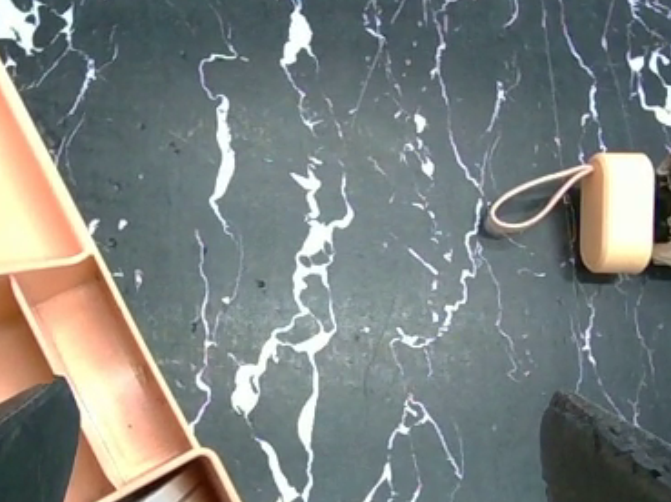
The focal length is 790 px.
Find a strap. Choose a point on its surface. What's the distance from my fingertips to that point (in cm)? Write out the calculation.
Where the fingertips would meet: pixel (302, 397), depth: about 14.9 cm
Strap: pixel (502, 228), depth: about 35.3 cm
Forward = object depth - fingertip depth = 35.3 - 14.9 = 20.4 cm
Right of the fingertips: about 8.6 cm
Down from the fingertips: about -5.1 cm
Distance = sqrt(forward^2 + right^2 + down^2) = sqrt(20.4^2 + 8.6^2 + (-5.1)^2) = 22.7 cm
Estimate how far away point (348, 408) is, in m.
0.332
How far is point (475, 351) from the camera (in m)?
0.348
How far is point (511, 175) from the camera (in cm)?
37.0
